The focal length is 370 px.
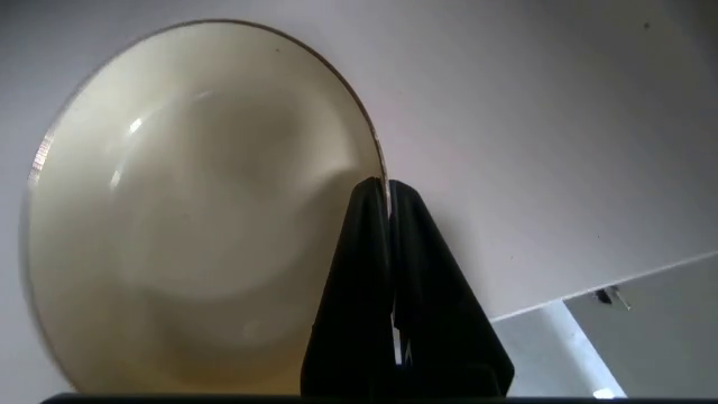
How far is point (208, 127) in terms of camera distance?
7.20 inches

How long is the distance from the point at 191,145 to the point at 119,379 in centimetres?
11.0

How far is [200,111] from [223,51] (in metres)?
0.03

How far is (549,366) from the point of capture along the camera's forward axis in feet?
1.77

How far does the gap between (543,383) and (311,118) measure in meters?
0.56

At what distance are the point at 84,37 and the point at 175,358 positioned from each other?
0.24 meters

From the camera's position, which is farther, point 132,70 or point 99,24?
point 99,24

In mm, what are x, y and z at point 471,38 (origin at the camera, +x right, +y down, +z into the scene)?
(66, -91, 204)

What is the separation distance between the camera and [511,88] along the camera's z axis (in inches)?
7.54

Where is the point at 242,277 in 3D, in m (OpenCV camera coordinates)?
(-0.055, 0.038, 0.180)

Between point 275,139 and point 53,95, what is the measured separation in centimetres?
19.1

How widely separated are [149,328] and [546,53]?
241 millimetres

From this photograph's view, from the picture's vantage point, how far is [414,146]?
194 mm

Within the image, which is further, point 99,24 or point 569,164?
point 99,24

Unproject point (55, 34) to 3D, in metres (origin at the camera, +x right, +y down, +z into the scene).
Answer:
(-0.219, -0.123, 0.268)

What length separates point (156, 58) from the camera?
168 millimetres

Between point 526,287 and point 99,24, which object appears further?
point 99,24

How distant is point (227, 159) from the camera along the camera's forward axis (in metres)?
0.18

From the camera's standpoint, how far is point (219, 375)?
16.3 centimetres

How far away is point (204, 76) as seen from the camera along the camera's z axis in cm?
17.5

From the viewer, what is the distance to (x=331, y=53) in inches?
8.52
